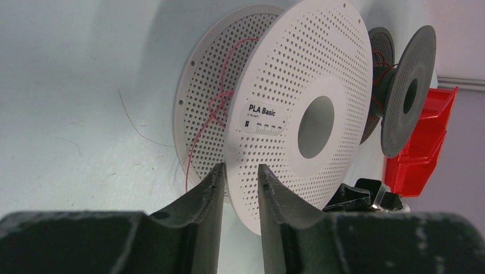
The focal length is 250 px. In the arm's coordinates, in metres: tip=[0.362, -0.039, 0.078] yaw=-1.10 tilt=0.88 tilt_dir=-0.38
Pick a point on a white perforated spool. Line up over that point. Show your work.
White perforated spool: at (309, 63)
Spot straight below the gripper: (235, 165)
Gap right in the picture: about 0.068 m
Gap up in the picture: about 0.059 m
Picture right, in the arm's axes = (cos(yaw), sin(yaw)) = (cos(-1.10), sin(-1.10)) = (0.454, -0.891)
Picture up, in the arm's axes = (-sin(yaw), cos(yaw)) = (0.891, 0.454)
Move = gap right * picture right + gap up * picture up = 0.068 * (0.454, -0.891) + 0.059 * (0.891, 0.454) = (0.083, -0.034) m
Target = tip + move = (0.362, -0.039) + (0.083, -0.034) = (0.445, -0.073) m
Distance to move = sqrt(0.083^2 + (-0.034)^2) = 0.090 m
Lined up before moving (within 0.02 m)? 0.090 >= 0.02, so no
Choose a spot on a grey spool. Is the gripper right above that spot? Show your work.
Grey spool: at (379, 35)
Spot straight below the gripper: (235, 165)
Gap right in the picture: about 0.343 m
Gap up in the picture: about 0.090 m
Picture right, in the arm's axes = (cos(yaw), sin(yaw)) = (cos(-1.10), sin(-1.10)) = (0.454, -0.891)
Picture up, in the arm's axes = (-sin(yaw), cos(yaw)) = (0.891, 0.454)
Move = gap right * picture right + gap up * picture up = 0.343 * (0.454, -0.891) + 0.090 * (0.891, 0.454) = (0.236, -0.265) m
Target = tip + move = (0.362, -0.039) + (0.236, -0.265) = (0.598, -0.304) m
Distance to move = sqrt(0.236^2 + (-0.265)^2) = 0.355 m
Lined up (within 0.02 m)? 0.355 >= 0.02, so no
